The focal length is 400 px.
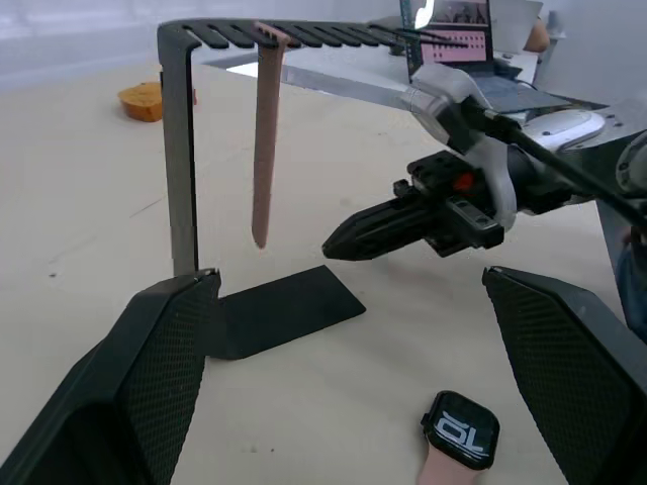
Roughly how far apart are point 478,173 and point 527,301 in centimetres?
17.3

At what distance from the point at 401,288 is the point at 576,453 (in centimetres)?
23.0

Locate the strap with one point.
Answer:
(265, 141)

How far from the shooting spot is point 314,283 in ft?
0.959

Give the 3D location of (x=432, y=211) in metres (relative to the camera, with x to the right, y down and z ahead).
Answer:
(0.067, -0.018, 0.248)

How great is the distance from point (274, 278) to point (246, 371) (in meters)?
0.082

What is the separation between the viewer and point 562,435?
7.1cm

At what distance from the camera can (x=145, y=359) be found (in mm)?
62

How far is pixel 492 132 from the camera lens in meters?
0.206

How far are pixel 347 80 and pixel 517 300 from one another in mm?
774

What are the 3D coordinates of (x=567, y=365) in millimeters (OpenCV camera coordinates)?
(43, 22, 70)

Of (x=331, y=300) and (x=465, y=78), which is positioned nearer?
(x=465, y=78)

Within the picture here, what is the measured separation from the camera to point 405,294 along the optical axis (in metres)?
0.291

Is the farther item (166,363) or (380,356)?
(380,356)

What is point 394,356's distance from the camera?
0.812 feet

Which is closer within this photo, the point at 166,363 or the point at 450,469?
the point at 166,363

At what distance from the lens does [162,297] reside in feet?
0.243

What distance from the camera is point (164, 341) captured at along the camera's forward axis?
0.225 feet
